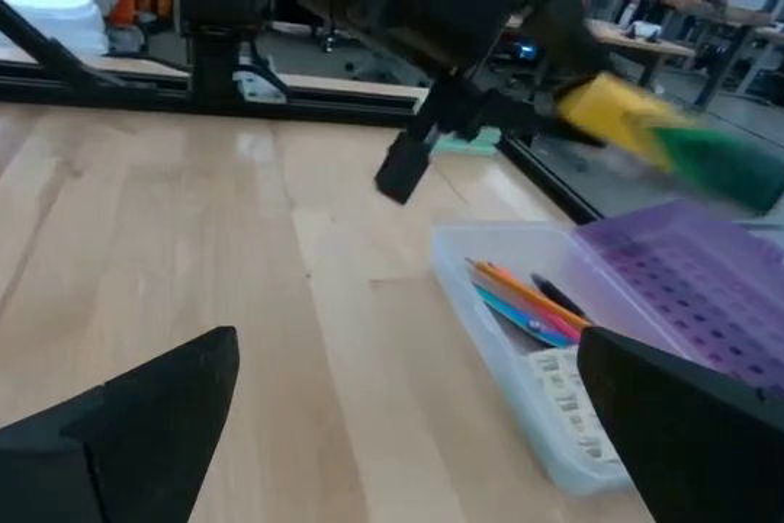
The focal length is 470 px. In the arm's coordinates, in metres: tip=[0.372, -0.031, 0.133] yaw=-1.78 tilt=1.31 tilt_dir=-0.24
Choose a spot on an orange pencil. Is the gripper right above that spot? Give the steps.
Orange pencil: at (532, 297)
Where the gripper would land: below the image
Gap right in the image ~ 0.137 m
Gap up in the image ~ 0.197 m
Image right, in the arm's axes = (cos(yaw), sin(yaw)) = (cos(-1.78), sin(-1.78)) = (-0.208, -0.978)
Image up, in the arm's axes = (-sin(yaw), cos(yaw)) = (0.978, -0.208)
Move = gap right * image right + gap up * image up = 0.137 * (-0.208, -0.978) + 0.197 * (0.978, -0.208) = (0.164, -0.175) m
Target = tip + move = (0.372, -0.031) + (0.164, -0.175) = (0.536, -0.206) m
Length of the move = sqrt(0.164**2 + (-0.175)**2) = 0.240 m
Lined up (within 0.02 m)? 0.240 >= 0.02, so no
